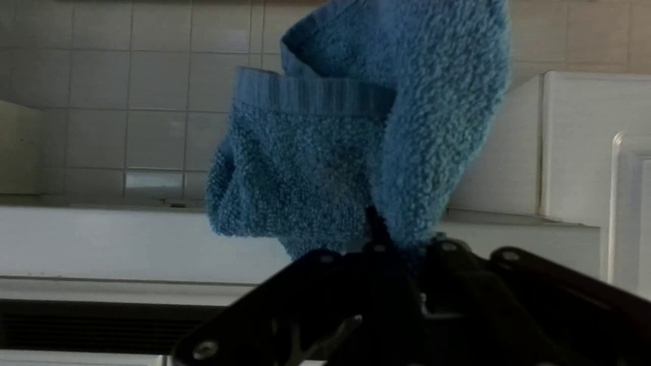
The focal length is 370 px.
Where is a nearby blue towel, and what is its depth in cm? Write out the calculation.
Position in the image: (330, 153)
Edges: (228, 129), (488, 129)
Size in the image = 488 − 228 = 260 px
True size ≈ 10.3 cm
Depth = focal length × true size / size in the image = 370 × 10.3 / 260 = 14.7 cm
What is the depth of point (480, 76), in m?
0.12
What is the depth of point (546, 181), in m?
0.42
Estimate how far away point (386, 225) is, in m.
0.14
